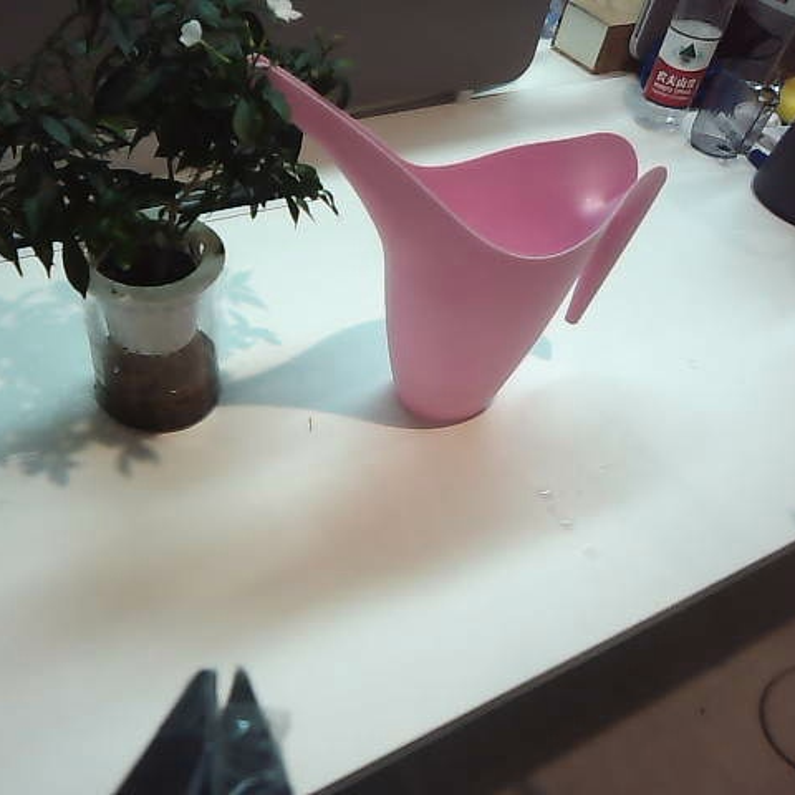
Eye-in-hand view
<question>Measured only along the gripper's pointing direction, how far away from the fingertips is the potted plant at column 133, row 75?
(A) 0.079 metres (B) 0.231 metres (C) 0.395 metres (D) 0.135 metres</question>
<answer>C</answer>
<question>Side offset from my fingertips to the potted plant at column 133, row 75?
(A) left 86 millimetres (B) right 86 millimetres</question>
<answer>A</answer>
